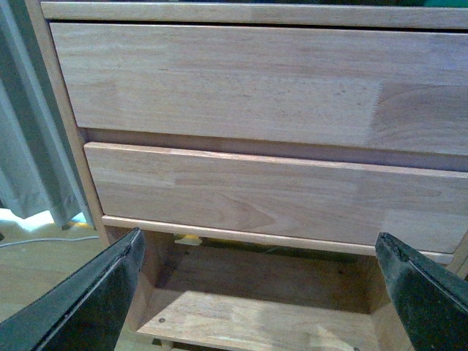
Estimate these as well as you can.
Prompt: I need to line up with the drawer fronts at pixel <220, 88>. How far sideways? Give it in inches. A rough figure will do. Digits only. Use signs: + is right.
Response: -1

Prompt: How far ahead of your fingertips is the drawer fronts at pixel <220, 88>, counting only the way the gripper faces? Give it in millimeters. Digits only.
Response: 271

